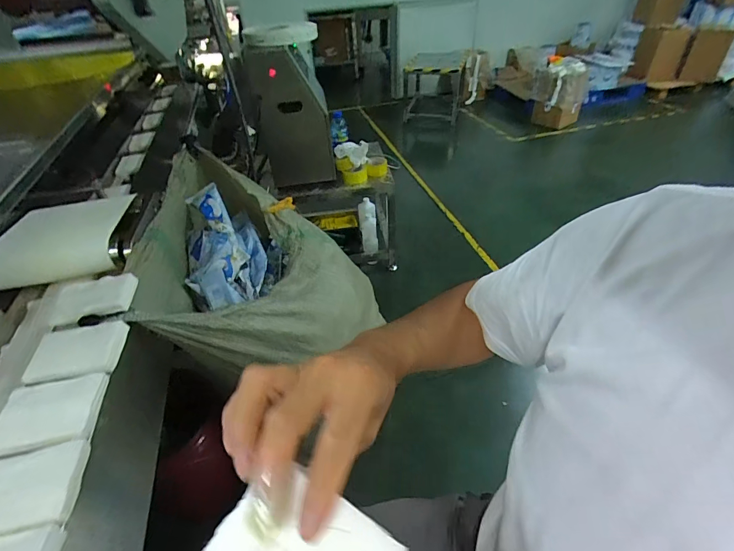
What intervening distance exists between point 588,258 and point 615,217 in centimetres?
3.2

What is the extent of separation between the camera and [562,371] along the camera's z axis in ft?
0.916

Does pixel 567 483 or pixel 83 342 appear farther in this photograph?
pixel 83 342

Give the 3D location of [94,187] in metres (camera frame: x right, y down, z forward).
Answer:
(-0.574, -0.185, 0.808)

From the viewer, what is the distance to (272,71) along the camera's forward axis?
1.244 meters

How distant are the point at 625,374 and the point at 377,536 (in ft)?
0.579

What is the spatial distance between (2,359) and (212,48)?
179.2cm

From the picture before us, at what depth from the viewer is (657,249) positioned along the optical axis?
23.6 cm

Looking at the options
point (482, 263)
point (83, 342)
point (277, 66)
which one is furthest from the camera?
point (482, 263)

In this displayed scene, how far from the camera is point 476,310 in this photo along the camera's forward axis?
42.9 centimetres

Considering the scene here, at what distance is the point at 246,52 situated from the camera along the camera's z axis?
46.42 inches

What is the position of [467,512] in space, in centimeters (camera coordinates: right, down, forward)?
(13.0, 30.8, 50.0)

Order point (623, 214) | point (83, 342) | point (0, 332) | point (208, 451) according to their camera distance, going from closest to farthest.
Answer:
point (623, 214)
point (83, 342)
point (0, 332)
point (208, 451)

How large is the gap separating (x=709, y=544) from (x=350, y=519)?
0.565 ft

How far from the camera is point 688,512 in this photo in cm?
17.5

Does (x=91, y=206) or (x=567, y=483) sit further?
(x=91, y=206)

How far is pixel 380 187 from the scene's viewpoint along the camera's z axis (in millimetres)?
1617

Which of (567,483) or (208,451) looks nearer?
(567,483)

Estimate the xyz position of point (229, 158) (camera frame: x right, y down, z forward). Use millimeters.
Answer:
(-820, -698, 2286)

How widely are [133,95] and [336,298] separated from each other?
4.946 feet

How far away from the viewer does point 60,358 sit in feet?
1.527

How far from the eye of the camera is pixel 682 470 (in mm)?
180

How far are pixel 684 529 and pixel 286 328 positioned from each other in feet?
2.076
